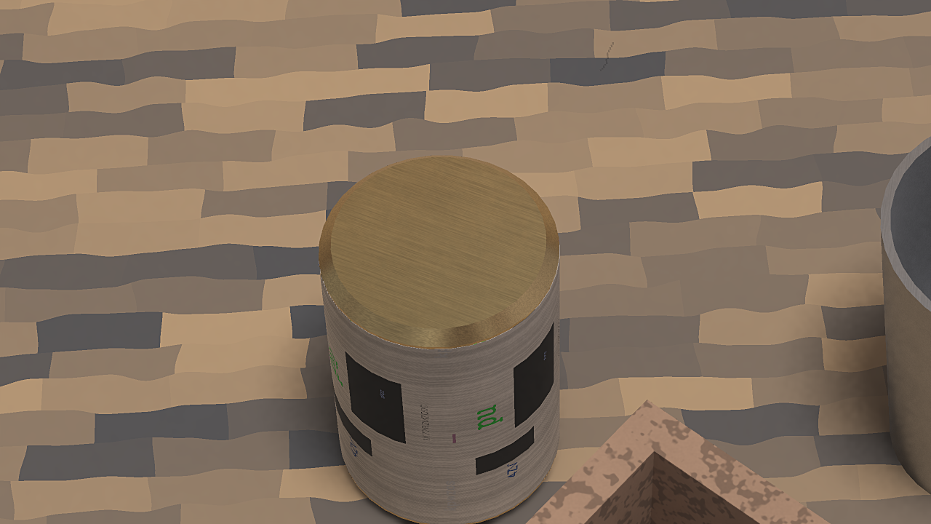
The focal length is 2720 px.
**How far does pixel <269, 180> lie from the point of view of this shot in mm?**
987 millimetres.

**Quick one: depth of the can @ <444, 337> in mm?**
810 millimetres.

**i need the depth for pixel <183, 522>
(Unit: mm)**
900 millimetres.

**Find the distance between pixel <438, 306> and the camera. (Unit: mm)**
814 millimetres.

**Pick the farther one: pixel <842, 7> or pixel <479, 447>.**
Pixel <842, 7>.

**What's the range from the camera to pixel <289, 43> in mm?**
1026 millimetres.

